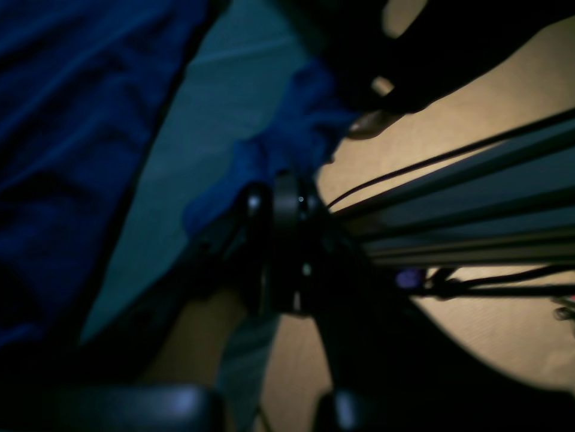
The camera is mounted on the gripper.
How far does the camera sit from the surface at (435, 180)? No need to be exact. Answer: 24 cm
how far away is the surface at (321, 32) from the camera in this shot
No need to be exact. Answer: 28 cm
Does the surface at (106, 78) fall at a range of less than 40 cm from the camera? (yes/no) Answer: yes
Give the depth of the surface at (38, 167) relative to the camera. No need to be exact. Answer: 20 cm
